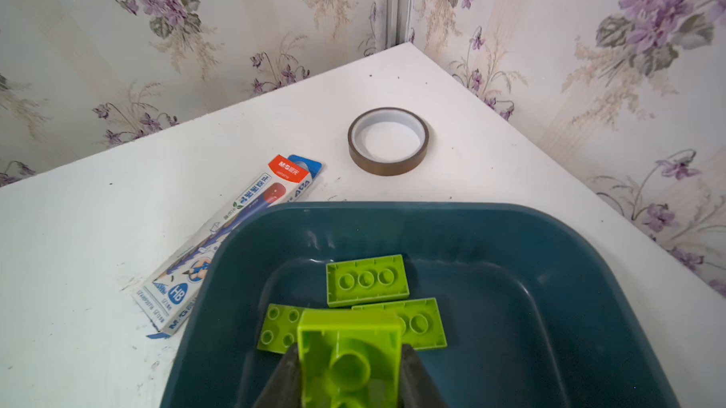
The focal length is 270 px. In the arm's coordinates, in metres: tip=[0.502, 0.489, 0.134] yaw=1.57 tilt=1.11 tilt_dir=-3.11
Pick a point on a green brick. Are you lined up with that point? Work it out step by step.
Green brick: at (418, 312)
Where the gripper would land, going straight down: (343, 358)
Offset right in the picture ≈ 0.047 m
Offset up in the picture ≈ 0.042 m
Picture right, in the arm's axes = (cos(yaw), sin(yaw)) = (cos(1.57), sin(1.57)) = (0.001, 1.000)
Picture up, in the arm's axes = (-sin(yaw), cos(yaw)) = (-1.000, 0.001)
Move = offset right * picture right + offset up * picture up = 0.047 * (0.001, 1.000) + 0.042 * (-1.000, 0.001) = (-0.042, 0.047) m
New position = tip + move = (0.502, 0.489) + (-0.042, 0.047) = (0.460, 0.536) m
Distance to move = sqrt((-0.042)^2 + 0.047^2) = 0.063 m
Lined up (within 0.02 m)? 0.063 >= 0.02, so no
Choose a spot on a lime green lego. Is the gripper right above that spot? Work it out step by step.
Lime green lego: at (364, 281)
Where the gripper would land, going straight down: (343, 358)
Offset right in the picture ≈ 0.009 m
Offset up in the picture ≈ 0.067 m
Picture right, in the arm's axes = (cos(yaw), sin(yaw)) = (cos(1.57), sin(1.57)) = (0.001, 1.000)
Picture up, in the arm's axes = (-sin(yaw), cos(yaw)) = (-1.000, 0.001)
Move = offset right * picture right + offset up * picture up = 0.009 * (0.001, 1.000) + 0.067 * (-1.000, 0.001) = (-0.067, 0.009) m
New position = tip + move = (0.502, 0.489) + (-0.067, 0.009) = (0.435, 0.498) m
Distance to move = sqrt((-0.067)^2 + 0.009^2) = 0.068 m
Lined up (within 0.02 m)? 0.068 >= 0.02, so no
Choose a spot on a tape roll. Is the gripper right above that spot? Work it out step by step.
Tape roll: at (375, 166)
Where the gripper would land, going straight down: (343, 358)
Offset right in the picture ≈ 0.027 m
Offset up in the picture ≈ 0.186 m
Picture right, in the arm's axes = (cos(yaw), sin(yaw)) = (cos(1.57), sin(1.57)) = (0.001, 1.000)
Picture up, in the arm's axes = (-sin(yaw), cos(yaw)) = (-1.000, 0.001)
Move = offset right * picture right + offset up * picture up = 0.027 * (0.001, 1.000) + 0.186 * (-1.000, 0.001) = (-0.186, 0.027) m
New position = tip + move = (0.502, 0.489) + (-0.186, 0.027) = (0.316, 0.516) m
Distance to move = sqrt((-0.186)^2 + 0.027^2) = 0.188 m
Lined up (within 0.02 m)? 0.188 >= 0.02, so no
